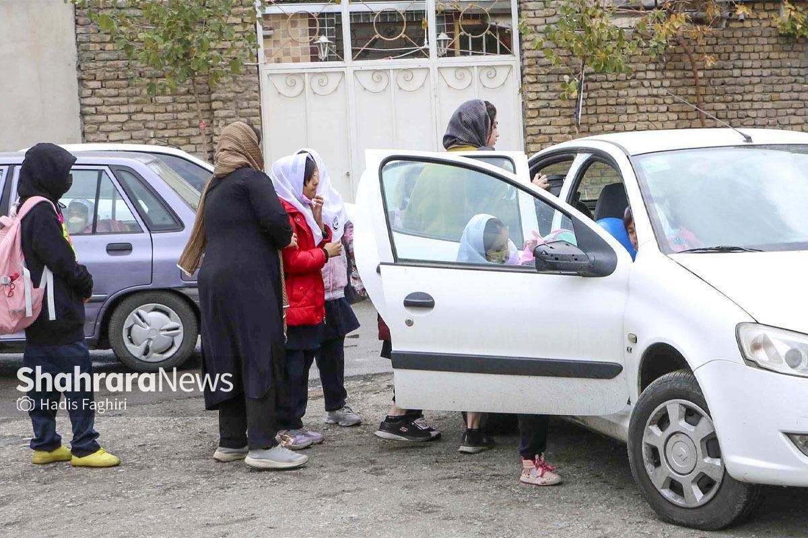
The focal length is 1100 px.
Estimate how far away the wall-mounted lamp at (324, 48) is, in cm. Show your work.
Edge pixels: (323, 34), (323, 61)
Actual size ≈ 33.5 cm
Size in the image = 61 - 34 = 27 px
Depth = focal length · actual size / size in the image = 1100 · 33.5 / 27 = 1364.8 cm
